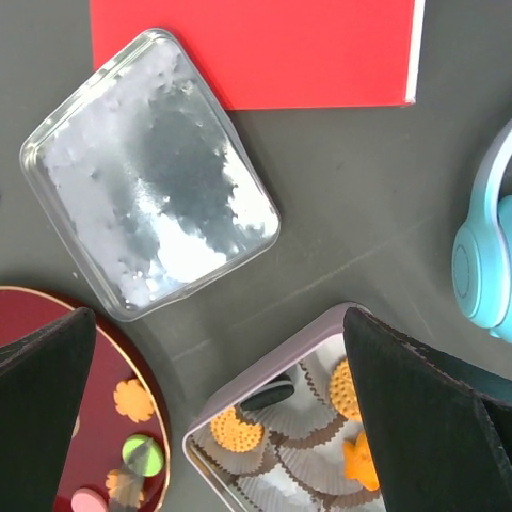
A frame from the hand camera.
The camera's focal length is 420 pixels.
If the arm must stay on the far side of the red folder from the pink round cookie @ (91, 496), which side of the red folder should it be on, right or left?
right
If a loop walks image rows from top to bottom, which of the red folder or the pink round cookie @ (91, 496) does it hit last?
the pink round cookie
Which of the pink round cookie @ (91, 496) or the red folder could the wrist camera touch with a longer straight move?
the pink round cookie
Which way would a fan aimed from the red folder at the pink round cookie @ (91, 496) push the air, left or right as seen by the camera?
left
Ranked by vertical place in the image, with rank 1 nearest the top edge, which of the pink round cookie @ (91, 496) or the round orange cookie @ (130, 397) has the lower-numbered rank?
the round orange cookie
Sliding a ruler held flat across the picture from its bottom edge upward, which of the red folder or the round orange cookie @ (130, 397) does the ruler reach first?
the round orange cookie
